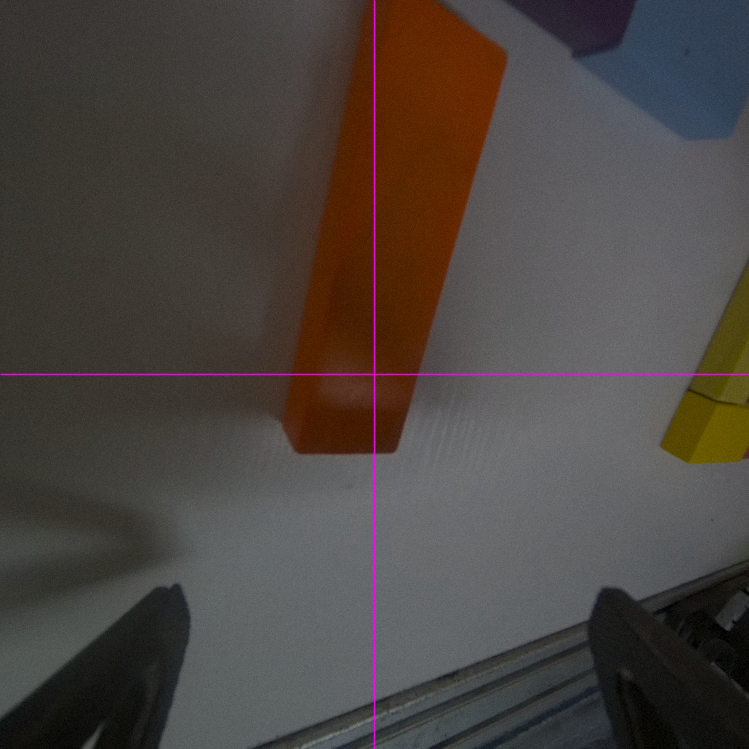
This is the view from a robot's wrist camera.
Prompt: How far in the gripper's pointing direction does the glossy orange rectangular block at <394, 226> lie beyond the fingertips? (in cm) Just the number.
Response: 3.1

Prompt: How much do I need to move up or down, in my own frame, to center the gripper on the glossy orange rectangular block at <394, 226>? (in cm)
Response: 7.4 up

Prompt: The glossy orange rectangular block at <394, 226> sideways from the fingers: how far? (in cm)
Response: 0.1 right

